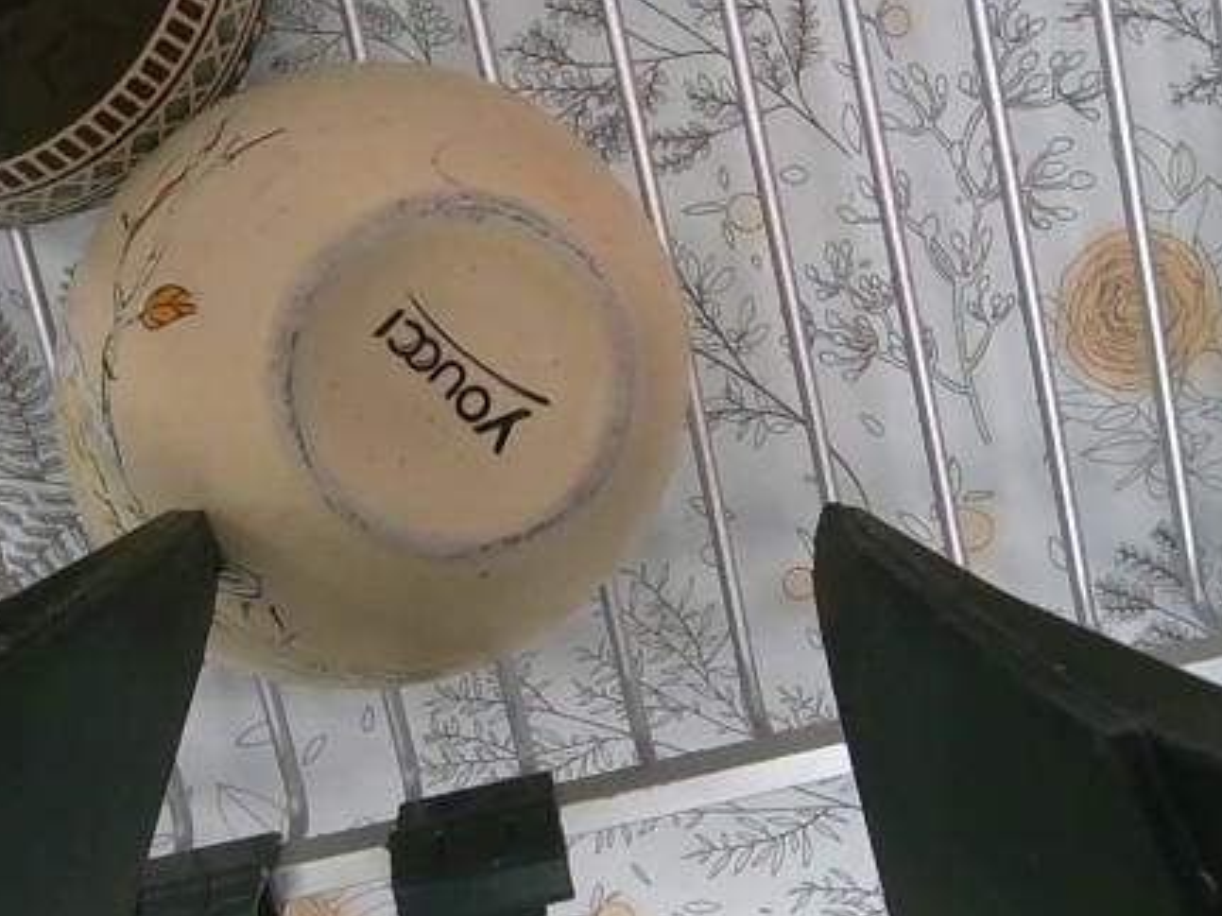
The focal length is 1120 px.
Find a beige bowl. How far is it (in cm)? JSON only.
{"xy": [372, 333], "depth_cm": 14.2}
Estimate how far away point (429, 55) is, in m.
0.249
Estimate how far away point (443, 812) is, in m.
0.199
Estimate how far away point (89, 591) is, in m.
0.109
